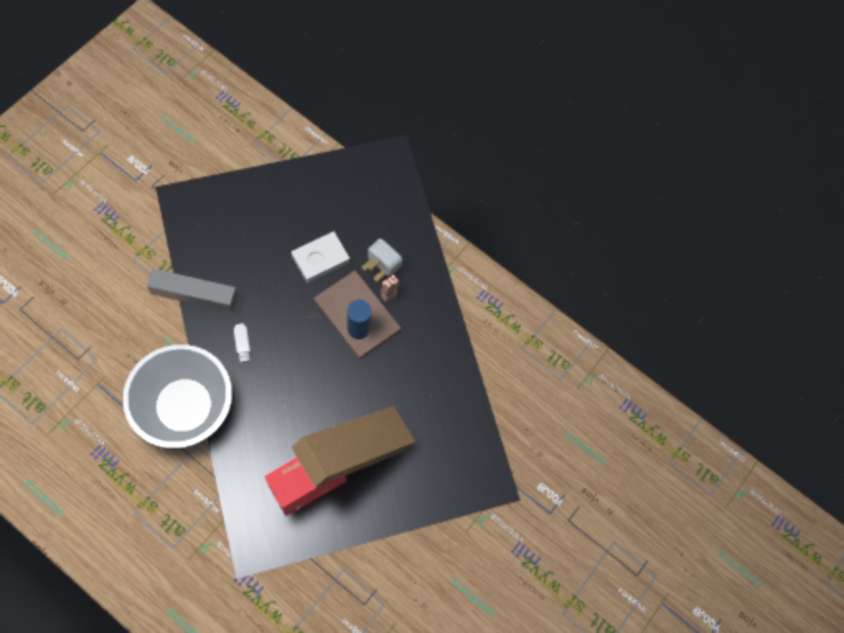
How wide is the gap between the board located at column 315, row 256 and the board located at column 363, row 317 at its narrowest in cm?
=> 1.7
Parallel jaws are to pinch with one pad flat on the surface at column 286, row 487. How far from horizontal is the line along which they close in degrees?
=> 90
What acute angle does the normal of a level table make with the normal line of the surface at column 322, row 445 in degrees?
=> 40
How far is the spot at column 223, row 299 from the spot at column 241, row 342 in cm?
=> 5.9
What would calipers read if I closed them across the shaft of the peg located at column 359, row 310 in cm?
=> 3.0
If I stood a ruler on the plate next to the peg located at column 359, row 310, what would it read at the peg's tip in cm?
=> 6.5
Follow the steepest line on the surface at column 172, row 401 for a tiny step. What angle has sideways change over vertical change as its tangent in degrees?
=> 90
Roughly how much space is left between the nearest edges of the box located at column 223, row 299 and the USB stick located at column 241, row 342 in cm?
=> 2.0
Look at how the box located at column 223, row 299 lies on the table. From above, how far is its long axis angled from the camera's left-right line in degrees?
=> 12
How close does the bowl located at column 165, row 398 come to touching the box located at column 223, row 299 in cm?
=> 7.4
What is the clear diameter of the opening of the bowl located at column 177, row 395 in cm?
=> 11.6
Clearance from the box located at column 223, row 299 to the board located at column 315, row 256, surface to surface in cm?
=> 8.7
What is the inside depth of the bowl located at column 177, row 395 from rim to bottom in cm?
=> 4.5
